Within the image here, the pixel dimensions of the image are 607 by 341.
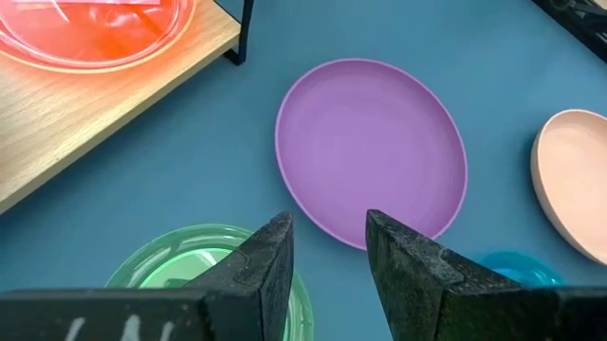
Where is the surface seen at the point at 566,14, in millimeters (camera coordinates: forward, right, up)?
(467, 400, 244)

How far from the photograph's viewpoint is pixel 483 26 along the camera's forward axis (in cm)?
42.6

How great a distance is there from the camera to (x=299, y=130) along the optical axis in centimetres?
29.2

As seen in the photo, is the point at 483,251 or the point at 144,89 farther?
the point at 483,251

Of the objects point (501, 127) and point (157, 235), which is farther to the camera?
point (501, 127)

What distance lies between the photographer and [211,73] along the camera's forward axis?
298mm

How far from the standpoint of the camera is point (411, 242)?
79 millimetres

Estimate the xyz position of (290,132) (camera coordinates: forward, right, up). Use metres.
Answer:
(0.287, -0.014, 0.039)

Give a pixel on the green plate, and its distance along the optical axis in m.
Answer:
(180,260), 0.236 m

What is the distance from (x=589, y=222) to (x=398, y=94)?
26.9 cm

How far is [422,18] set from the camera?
40.1 cm

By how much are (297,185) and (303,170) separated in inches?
0.72

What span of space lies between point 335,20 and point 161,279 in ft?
1.070

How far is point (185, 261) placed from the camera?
23.6 cm

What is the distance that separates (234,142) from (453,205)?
21.6cm

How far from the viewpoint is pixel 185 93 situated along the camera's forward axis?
28.4cm

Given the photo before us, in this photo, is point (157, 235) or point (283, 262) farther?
point (157, 235)

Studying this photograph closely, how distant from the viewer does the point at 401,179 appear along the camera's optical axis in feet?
1.008
